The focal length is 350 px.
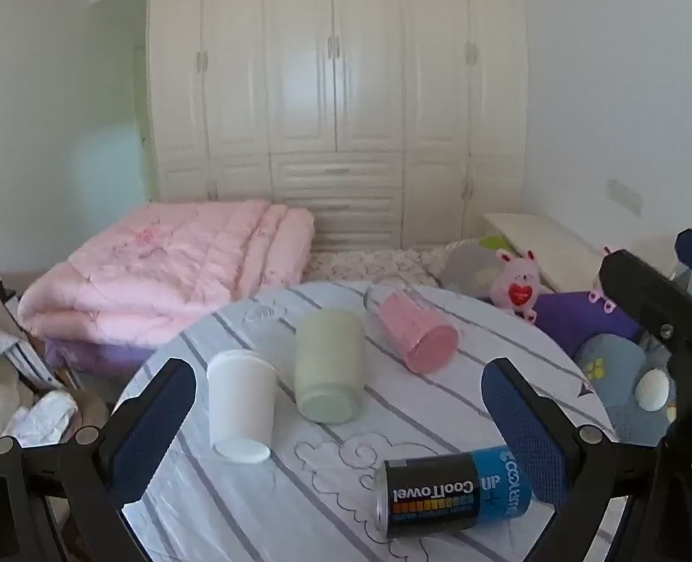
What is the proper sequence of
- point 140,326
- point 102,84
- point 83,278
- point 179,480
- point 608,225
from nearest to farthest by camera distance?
point 179,480, point 140,326, point 83,278, point 608,225, point 102,84

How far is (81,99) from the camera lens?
198.0 cm

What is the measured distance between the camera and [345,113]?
1828 millimetres

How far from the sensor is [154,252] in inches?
46.51

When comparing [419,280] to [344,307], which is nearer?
[344,307]

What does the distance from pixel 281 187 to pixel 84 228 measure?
6.131 ft

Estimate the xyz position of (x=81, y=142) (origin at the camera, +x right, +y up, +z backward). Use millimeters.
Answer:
(-2234, 1140, -2113)

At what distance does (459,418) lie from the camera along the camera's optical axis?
320 mm

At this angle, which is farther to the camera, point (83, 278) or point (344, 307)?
point (83, 278)

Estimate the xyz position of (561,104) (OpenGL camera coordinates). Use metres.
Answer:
(1.128, 0.891, -1.367)

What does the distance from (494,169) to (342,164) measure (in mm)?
940

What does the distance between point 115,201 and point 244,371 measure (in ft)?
10.342

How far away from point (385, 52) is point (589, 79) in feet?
3.708

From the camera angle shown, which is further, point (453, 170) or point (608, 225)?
point (453, 170)

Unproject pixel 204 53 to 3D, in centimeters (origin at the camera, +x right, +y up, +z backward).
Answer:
(-85.7, 137.6, -164.4)

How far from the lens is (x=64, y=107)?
1834mm

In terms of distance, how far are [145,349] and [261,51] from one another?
1728mm

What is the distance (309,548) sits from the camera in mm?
200

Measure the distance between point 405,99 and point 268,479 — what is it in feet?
6.503

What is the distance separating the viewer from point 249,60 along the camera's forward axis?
1.680 meters

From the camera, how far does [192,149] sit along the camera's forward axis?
192.1cm

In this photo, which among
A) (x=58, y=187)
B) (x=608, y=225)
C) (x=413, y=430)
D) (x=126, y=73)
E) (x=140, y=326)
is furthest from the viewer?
(x=126, y=73)

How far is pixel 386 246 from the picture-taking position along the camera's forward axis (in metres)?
2.147
